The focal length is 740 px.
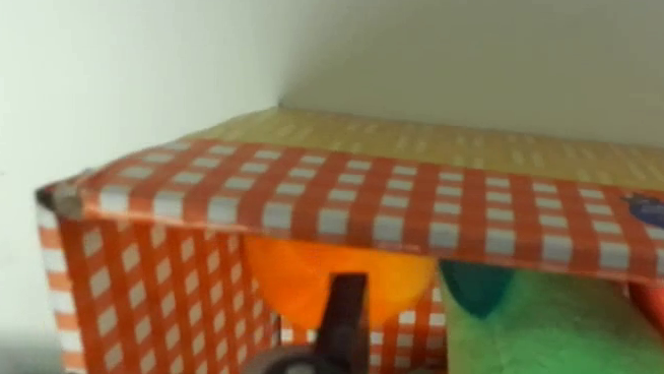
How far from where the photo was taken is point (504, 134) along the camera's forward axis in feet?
0.735

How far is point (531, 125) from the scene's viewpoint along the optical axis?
0.227 metres

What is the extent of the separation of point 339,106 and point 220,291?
7.0 centimetres

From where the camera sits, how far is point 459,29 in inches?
8.55

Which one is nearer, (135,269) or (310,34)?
(135,269)

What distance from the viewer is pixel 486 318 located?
19.3 centimetres

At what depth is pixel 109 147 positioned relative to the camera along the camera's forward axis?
0.860ft

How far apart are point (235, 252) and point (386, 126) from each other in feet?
0.189

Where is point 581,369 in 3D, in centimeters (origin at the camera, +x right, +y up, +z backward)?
(6.1, -4.4, -17.5)

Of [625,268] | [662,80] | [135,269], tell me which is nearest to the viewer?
[625,268]

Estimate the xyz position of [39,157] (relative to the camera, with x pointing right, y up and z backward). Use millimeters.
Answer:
(-99, 10, -270)

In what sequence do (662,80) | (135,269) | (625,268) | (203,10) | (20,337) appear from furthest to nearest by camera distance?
(20,337) → (203,10) → (662,80) → (135,269) → (625,268)

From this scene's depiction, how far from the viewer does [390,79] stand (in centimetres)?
22.9

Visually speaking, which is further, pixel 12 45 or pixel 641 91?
pixel 12 45

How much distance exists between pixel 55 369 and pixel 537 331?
0.216 metres

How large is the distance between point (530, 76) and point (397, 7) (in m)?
0.045

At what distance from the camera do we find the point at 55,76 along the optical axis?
0.253 m

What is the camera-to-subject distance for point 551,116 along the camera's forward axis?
0.734 feet

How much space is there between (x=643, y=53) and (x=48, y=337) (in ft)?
0.809

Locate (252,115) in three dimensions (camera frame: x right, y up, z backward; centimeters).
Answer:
(-2.3, 2.1, -22.5)

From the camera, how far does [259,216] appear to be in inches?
5.23

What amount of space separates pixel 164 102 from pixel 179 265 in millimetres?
80

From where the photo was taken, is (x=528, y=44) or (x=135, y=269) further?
(x=528, y=44)
